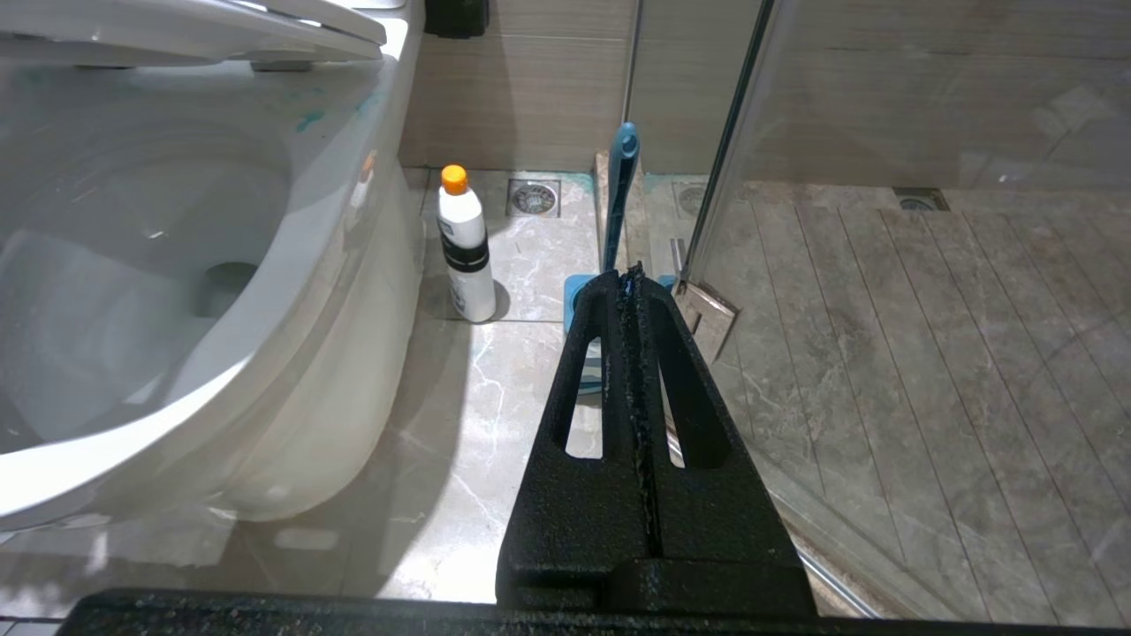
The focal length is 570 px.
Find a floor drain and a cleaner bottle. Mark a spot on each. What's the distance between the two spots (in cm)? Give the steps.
Floor drain: at (532, 200), depth ≈ 106.5 cm
Cleaner bottle: at (461, 208), depth ≈ 72.7 cm
Gap across the image ≈ 10.9 cm
Depth gap = 106.5 - 72.7 = 33.8 cm
Distance = √(gap across the image² + depth gap²) = √(10.9² + 33.8²) = 35.5 cm
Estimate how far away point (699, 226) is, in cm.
50.2
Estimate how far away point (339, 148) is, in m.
0.521
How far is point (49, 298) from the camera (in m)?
0.525
